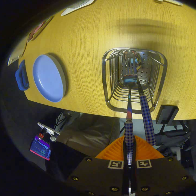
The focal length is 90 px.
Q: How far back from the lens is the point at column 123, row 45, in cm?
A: 15.9 cm
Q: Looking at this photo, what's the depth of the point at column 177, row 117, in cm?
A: 20.4 cm
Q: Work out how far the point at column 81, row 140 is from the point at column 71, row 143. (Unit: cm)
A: 5.7 cm
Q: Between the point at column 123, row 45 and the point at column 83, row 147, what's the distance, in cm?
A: 43.9 cm
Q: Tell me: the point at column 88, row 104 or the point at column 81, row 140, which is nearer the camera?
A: The point at column 88, row 104
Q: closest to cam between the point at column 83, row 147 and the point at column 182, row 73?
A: The point at column 182, row 73
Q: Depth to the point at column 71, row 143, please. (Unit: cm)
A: 36.3 cm
